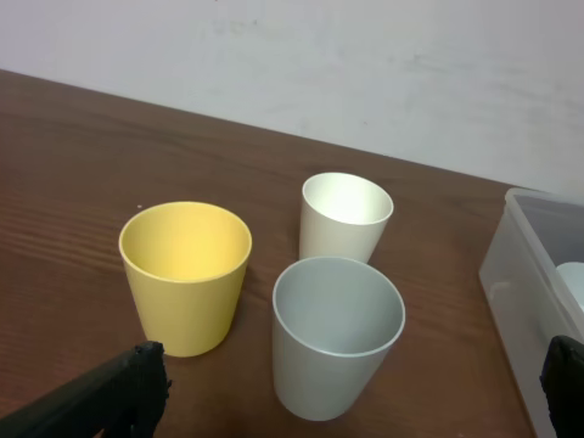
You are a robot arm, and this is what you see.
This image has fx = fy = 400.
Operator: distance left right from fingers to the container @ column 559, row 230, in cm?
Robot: Right 20.6 centimeters.
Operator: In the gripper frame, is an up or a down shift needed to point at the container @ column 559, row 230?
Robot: Down.
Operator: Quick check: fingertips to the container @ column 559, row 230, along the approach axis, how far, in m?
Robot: 0.269 meters.
